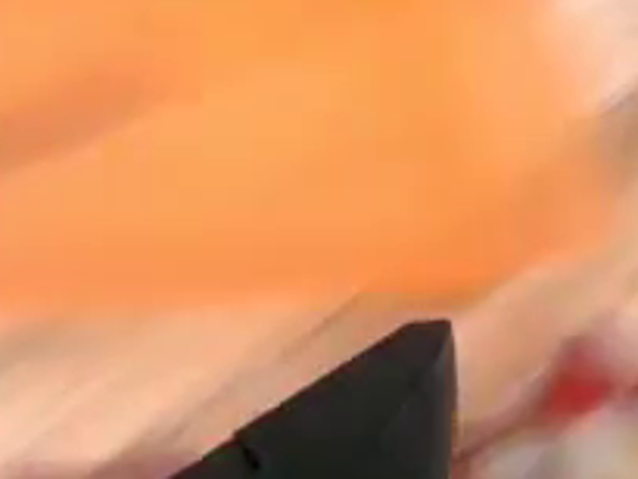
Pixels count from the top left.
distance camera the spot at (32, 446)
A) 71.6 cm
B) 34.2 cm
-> B
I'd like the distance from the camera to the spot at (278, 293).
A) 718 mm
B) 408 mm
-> B
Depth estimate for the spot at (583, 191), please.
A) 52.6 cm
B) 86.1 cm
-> A
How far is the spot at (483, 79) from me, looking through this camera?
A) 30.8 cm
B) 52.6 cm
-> B
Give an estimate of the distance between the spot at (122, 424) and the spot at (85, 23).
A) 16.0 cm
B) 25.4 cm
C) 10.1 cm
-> A
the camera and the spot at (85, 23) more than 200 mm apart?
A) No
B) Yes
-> B
